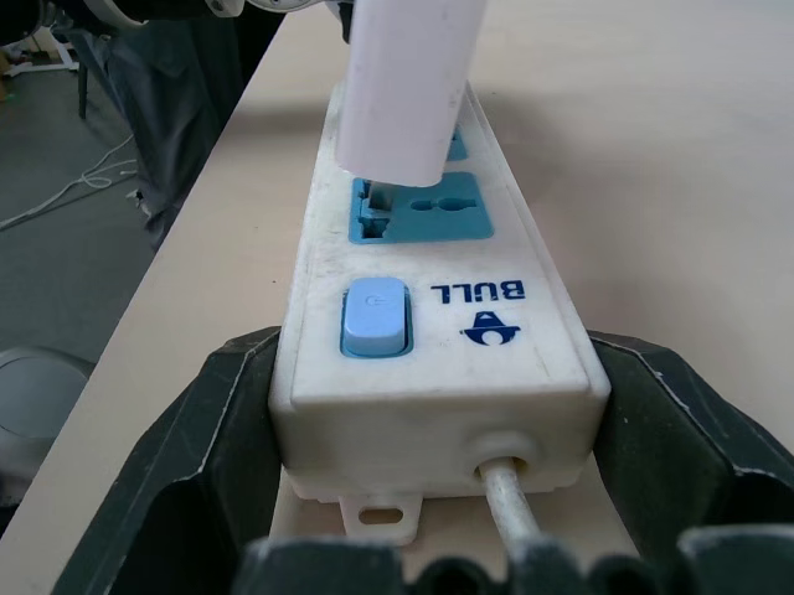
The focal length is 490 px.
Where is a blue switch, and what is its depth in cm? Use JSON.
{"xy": [376, 316], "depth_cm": 8.3}
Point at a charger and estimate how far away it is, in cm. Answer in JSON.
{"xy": [405, 88], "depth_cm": 8.3}
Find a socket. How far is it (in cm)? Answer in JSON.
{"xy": [422, 208], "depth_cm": 11.7}
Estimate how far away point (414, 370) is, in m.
0.078
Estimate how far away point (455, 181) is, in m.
0.123
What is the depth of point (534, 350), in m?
0.080
